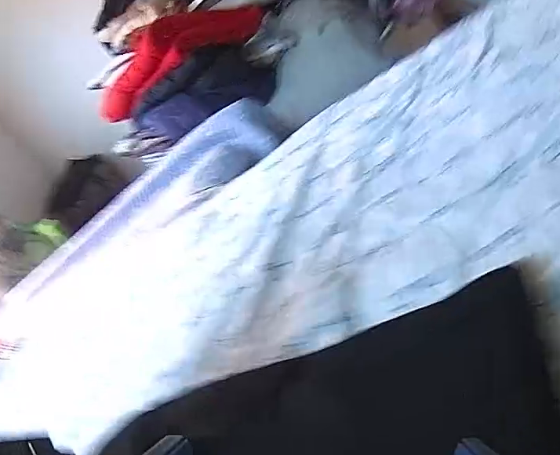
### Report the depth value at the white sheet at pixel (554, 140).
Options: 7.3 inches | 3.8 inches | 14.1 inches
14.1 inches

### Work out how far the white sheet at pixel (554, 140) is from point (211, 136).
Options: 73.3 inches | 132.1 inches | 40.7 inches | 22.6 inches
40.7 inches

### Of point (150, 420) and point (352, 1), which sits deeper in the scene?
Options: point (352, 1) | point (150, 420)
point (352, 1)

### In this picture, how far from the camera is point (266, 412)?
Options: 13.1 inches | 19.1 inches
13.1 inches

